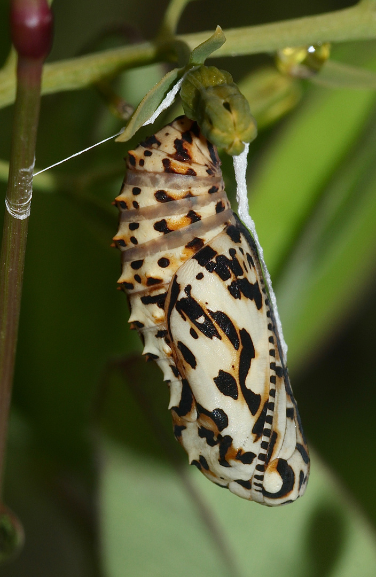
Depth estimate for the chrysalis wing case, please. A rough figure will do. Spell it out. Two inches
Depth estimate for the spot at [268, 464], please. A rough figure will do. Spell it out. Two inches
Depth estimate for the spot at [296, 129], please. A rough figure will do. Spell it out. Two inches
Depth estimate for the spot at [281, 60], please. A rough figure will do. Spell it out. Two inches
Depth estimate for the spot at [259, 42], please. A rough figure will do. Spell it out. Two inches
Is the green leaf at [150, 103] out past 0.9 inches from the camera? Yes
